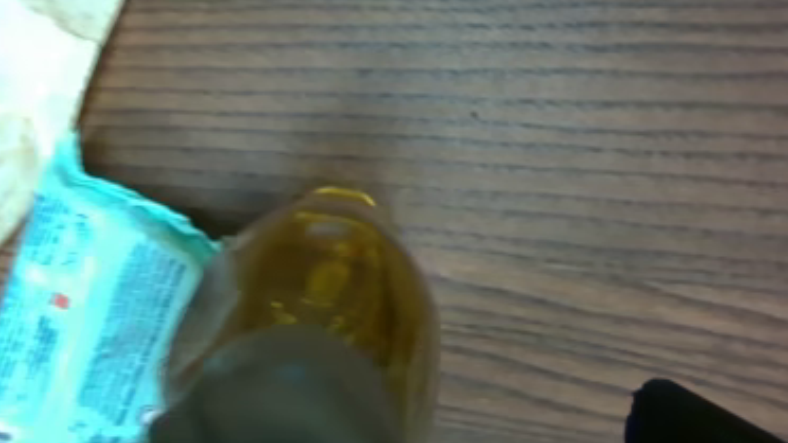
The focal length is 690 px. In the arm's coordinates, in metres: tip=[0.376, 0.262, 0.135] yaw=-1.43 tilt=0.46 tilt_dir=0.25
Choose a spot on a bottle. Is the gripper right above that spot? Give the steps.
Bottle: at (289, 435)
Where the gripper would land: (297, 412)
Error right in the picture ≈ 0.001 m
Error up in the picture ≈ 0.006 m, after correcting for the viewing angle (in raw pixels, the point is below the landing spot)
Picture right, in the arm's axes = (cos(yaw), sin(yaw)) = (cos(-1.43), sin(-1.43)) = (0.140, -0.990)
Picture up, in the arm's axes = (-sin(yaw), cos(yaw)) = (0.990, 0.140)
Move = error right · picture right + error up · picture up = 0.001 · (0.140, -0.990) + 0.006 · (0.990, 0.140) = (0.006, 0.000) m
New position = tip + move = (0.376, 0.262) + (0.006, 0.000) = (0.382, 0.262) m
Distance to move = √(0.006² + 0.000²) = 0.006 m
Lined up (within 0.02 m)? 0.006 < 0.02, so yes
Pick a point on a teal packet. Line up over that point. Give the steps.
Teal packet: at (62, 403)
Where the gripper would land: (297, 412)
Error right in the picture ≈ -0.083 m
Error up in the picture ≈ -0.040 m
Picture right, in the arm's axes = (cos(yaw), sin(yaw)) = (cos(-1.43), sin(-1.43)) = (0.140, -0.990)
Picture up, in the arm's axes = (-sin(yaw), cos(yaw)) = (0.990, 0.140)
Move = error right · picture right + error up · picture up = -0.083 · (0.140, -0.990) + (-0.040) · (0.990, 0.140) = (-0.051, 0.077) m
New position = tip + move = (0.376, 0.262) + (-0.051, 0.077) = (0.325, 0.339) m
Distance to move = √((-0.051)² + 0.077²) = 0.092 m
Lined up to begin with (within 0.02 m)? 0.092 ≥ 0.02, so no
